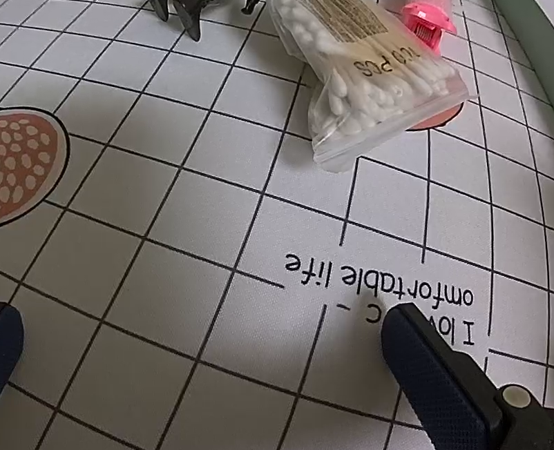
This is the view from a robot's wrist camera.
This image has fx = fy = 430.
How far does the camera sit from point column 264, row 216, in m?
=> The distance from the camera to point column 264, row 216 is 0.136 metres.
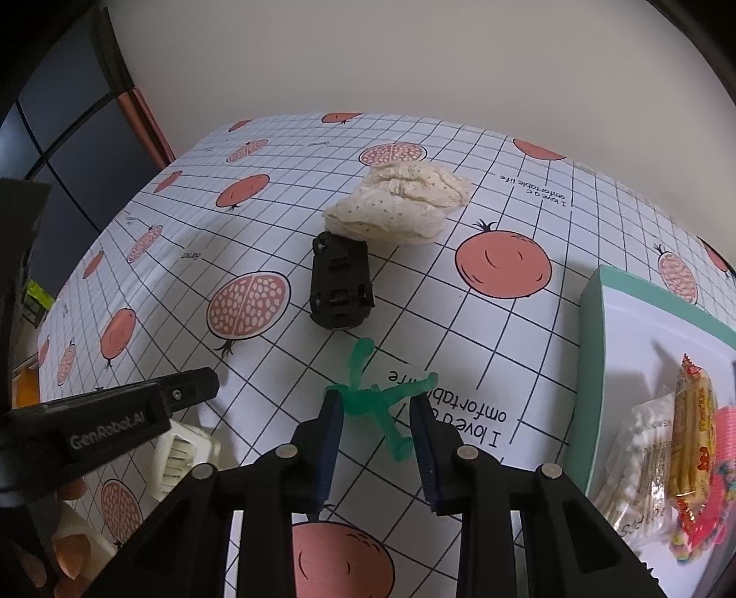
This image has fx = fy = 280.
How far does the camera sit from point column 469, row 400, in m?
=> The distance from the camera to point column 469, row 400 is 0.135 metres.
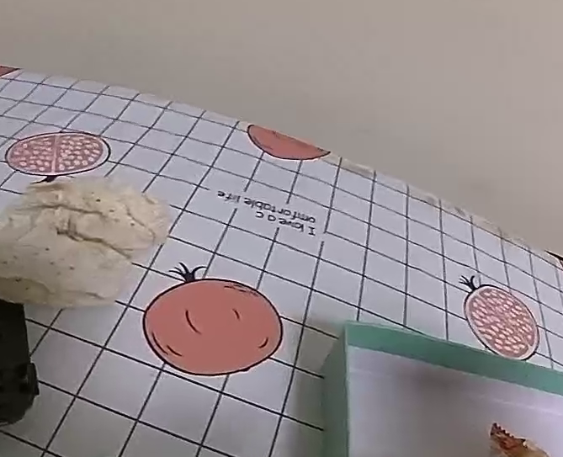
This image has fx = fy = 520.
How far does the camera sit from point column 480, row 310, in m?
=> The distance from the camera to point column 480, row 310 is 0.327 metres.
